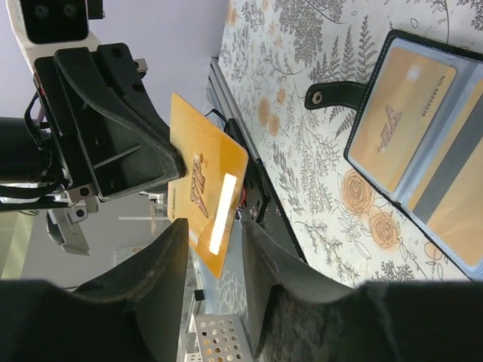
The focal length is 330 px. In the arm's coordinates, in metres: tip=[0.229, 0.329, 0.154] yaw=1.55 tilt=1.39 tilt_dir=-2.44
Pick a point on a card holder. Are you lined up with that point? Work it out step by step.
Card holder: pixel (438, 148)
Spot straight below the gripper: (218, 224)
Error right in the picture ≈ -0.009 m, after correcting for the viewing angle (in raw pixels, the point is right of the landing spot)
Error up in the picture ≈ 0.037 m
Picture right, in the arm's axes = (cos(yaw), sin(yaw)) = (cos(1.55), sin(1.55)) = (0.021, 1.000)
Picture up, in the arm's axes = (-sin(yaw), cos(yaw)) = (-1.000, 0.021)
Move = error right × picture right + error up × picture up = -0.009 × (0.021, 1.000) + 0.037 × (-1.000, 0.021) = (-0.037, -0.008) m
New position = tip + move = (0.229, 0.329) + (-0.037, -0.008) = (0.192, 0.321) m
Length of the move = √((-0.037)² + (-0.008)²) = 0.038 m
Lined up (within 0.02 m)? 0.038 ≥ 0.02, so no
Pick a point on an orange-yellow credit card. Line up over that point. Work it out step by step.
Orange-yellow credit card: pixel (203, 192)
Spot straight below the gripper: (218, 224)
Error right in the picture ≈ -0.005 m
Error up in the picture ≈ 0.015 m
Picture right, in the arm's axes = (cos(yaw), sin(yaw)) = (cos(1.55), sin(1.55)) = (0.021, 1.000)
Picture up, in the arm's axes = (-sin(yaw), cos(yaw)) = (-1.000, 0.021)
Move = error right × picture right + error up × picture up = -0.005 × (0.021, 1.000) + 0.015 × (-1.000, 0.021) = (-0.015, -0.005) m
New position = tip + move = (0.229, 0.329) + (-0.015, -0.005) = (0.214, 0.324) m
Length of the move = √((-0.015)² + (-0.005)²) = 0.016 m
Lined up already (within 0.02 m)? 0.016 < 0.02, so yes
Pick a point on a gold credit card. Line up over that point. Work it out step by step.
Gold credit card: pixel (414, 81)
Spot straight below the gripper: (218, 224)
Error right in the picture ≈ -0.026 m, after correcting for the viewing angle (in raw pixels, the point is right of the landing spot)
Error up in the picture ≈ 0.080 m
Picture right, in the arm's axes = (cos(yaw), sin(yaw)) = (cos(1.55), sin(1.55)) = (0.021, 1.000)
Picture up, in the arm's axes = (-sin(yaw), cos(yaw)) = (-1.000, 0.021)
Move = error right × picture right + error up × picture up = -0.026 × (0.021, 1.000) + 0.080 × (-1.000, 0.021) = (-0.081, -0.024) m
New position = tip + move = (0.229, 0.329) + (-0.081, -0.024) = (0.148, 0.305) m
Length of the move = √((-0.081)² + (-0.024)²) = 0.084 m
Lined up already (within 0.02 m)? 0.084 ≥ 0.02, so no
